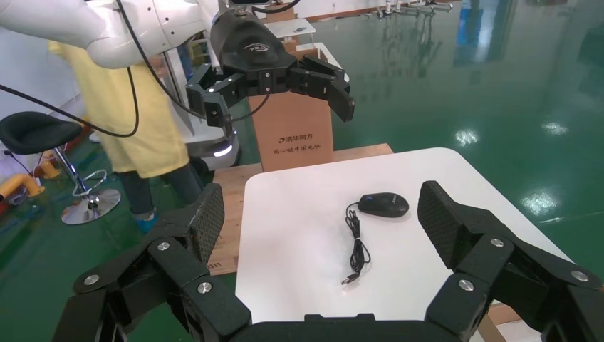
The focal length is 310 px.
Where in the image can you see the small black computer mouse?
[383, 204]

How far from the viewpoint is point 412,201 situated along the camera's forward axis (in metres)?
0.59
